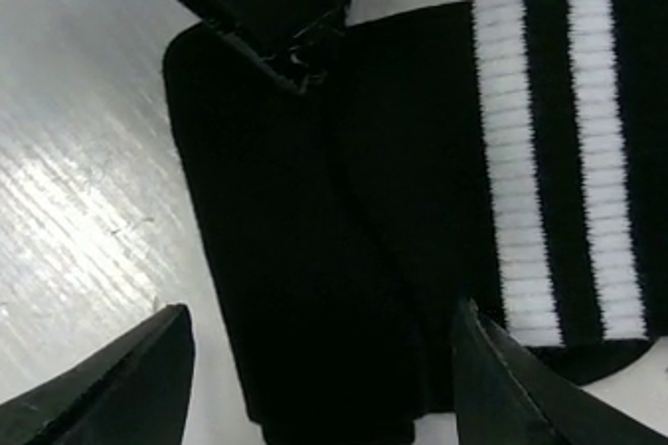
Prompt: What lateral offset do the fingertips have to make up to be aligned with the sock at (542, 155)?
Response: That's 48 millimeters to the right.

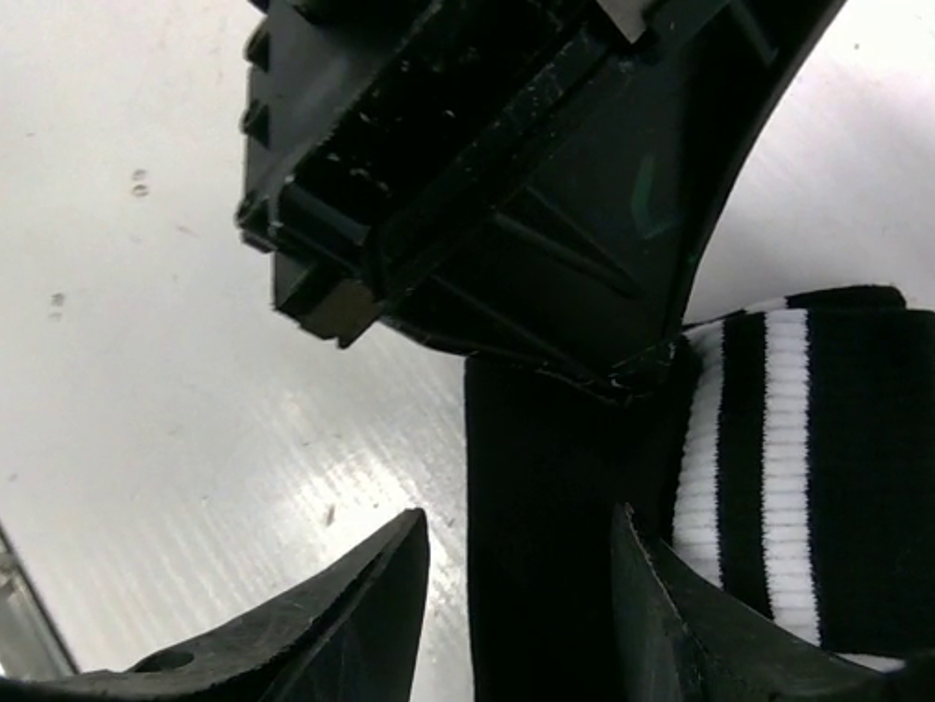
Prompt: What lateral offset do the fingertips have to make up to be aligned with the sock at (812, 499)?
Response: That's 60 millimeters to the right.

